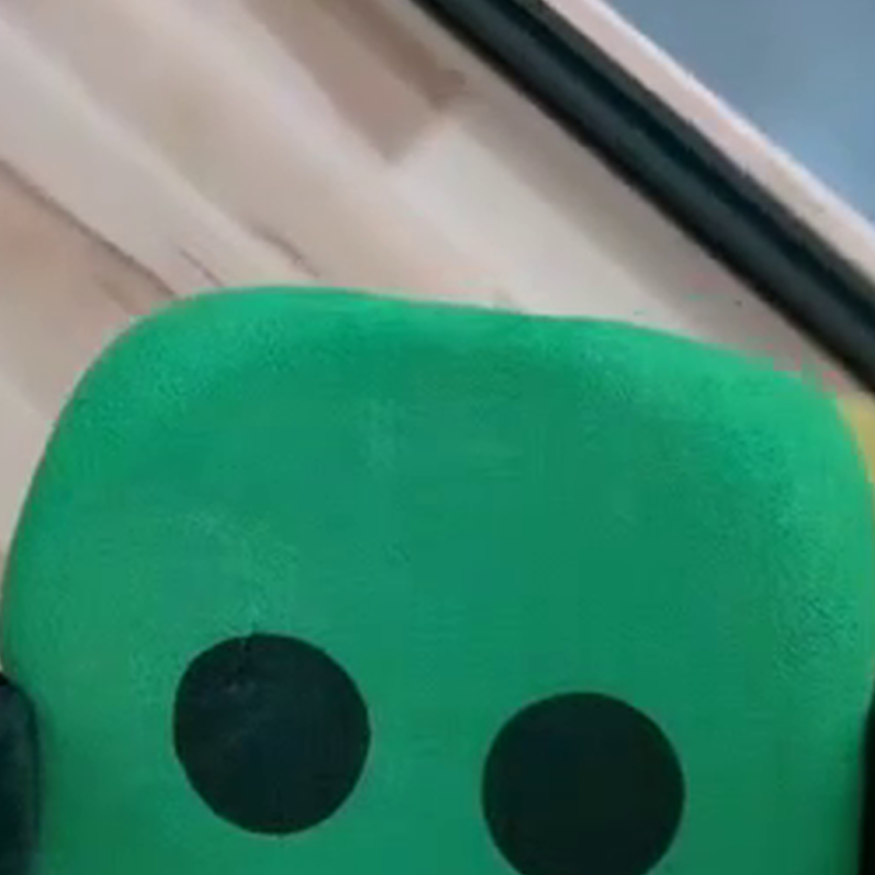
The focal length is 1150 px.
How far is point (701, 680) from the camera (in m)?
0.094
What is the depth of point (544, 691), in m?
0.096
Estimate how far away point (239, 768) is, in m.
0.099
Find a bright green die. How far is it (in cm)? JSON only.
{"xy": [442, 589], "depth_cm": 9.7}
